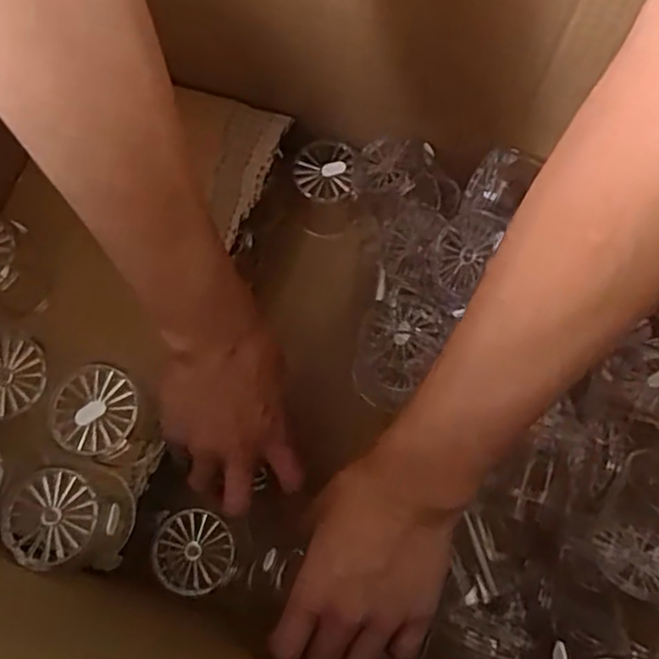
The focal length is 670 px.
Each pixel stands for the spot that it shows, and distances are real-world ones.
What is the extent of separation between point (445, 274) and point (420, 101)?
0.111 meters

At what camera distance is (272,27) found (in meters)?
0.401

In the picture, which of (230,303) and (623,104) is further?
(230,303)

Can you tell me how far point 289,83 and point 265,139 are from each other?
4.5cm

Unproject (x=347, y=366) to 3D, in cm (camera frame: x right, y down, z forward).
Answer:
(1.6, 3.2, 58.8)

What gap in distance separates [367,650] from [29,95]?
0.972 feet

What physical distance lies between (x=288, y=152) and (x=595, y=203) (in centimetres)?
33.5

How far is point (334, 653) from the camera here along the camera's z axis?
34.6 cm

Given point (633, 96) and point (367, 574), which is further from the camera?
point (367, 574)

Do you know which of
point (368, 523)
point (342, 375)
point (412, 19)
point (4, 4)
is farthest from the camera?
point (342, 375)

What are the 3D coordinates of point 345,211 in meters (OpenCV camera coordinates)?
(0.012, -0.091, 0.512)

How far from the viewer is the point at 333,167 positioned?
496 millimetres

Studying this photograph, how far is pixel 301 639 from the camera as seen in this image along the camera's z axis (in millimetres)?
346

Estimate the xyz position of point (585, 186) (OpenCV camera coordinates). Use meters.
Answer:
(0.078, -0.043, 0.203)

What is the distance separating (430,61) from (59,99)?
0.245 m

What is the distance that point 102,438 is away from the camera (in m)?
0.374

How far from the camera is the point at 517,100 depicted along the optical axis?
0.394 m

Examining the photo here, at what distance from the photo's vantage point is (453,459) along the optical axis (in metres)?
0.288

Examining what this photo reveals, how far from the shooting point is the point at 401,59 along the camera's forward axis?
39.6 centimetres

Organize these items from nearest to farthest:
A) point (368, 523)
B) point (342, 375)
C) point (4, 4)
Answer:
point (4, 4) < point (368, 523) < point (342, 375)

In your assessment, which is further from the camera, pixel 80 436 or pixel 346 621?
pixel 80 436

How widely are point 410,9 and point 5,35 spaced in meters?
0.233

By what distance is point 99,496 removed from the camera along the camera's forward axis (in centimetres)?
36.6
